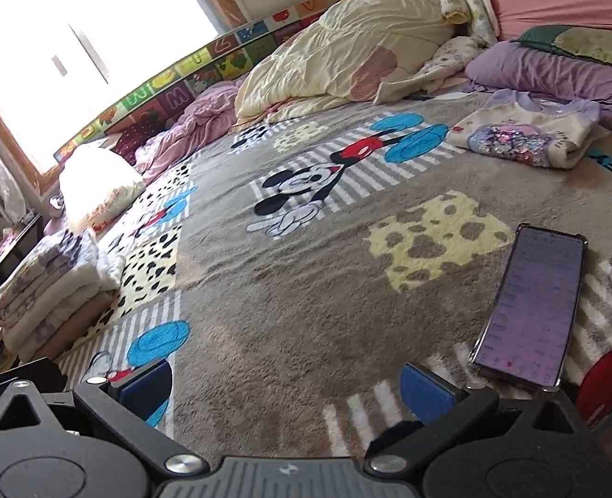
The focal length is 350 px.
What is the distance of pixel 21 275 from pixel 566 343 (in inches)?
31.41

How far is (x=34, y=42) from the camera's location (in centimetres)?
129.8

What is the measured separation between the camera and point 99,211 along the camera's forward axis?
45.32 inches

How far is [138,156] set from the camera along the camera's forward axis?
4.646 feet

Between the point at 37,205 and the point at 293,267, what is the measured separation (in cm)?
205.4

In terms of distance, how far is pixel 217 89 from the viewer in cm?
147.6

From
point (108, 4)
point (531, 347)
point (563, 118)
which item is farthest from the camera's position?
point (108, 4)

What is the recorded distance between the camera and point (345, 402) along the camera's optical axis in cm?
26.8

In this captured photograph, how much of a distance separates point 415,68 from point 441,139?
1.305 ft

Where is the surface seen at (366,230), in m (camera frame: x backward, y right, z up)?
(-0.432, 0.075, 0.023)

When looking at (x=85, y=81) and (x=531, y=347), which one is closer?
(x=531, y=347)

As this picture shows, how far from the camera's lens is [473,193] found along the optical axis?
1.289 feet

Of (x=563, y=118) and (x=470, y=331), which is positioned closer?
(x=470, y=331)

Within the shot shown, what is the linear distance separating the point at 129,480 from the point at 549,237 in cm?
35.7

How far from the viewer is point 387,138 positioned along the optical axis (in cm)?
61.9

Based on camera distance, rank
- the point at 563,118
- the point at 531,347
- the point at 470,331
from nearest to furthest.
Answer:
the point at 531,347
the point at 470,331
the point at 563,118

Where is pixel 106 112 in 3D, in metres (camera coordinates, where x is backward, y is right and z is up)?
(-1.551, -1.042, 0.753)

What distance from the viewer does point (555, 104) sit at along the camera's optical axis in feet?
1.542

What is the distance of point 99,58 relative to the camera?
58.95 inches

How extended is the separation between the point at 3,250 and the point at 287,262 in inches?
72.34

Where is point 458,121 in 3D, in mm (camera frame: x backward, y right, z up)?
(-558, 274, 233)

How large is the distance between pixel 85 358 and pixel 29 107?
6.251 ft

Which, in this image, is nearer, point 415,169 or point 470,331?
point 470,331
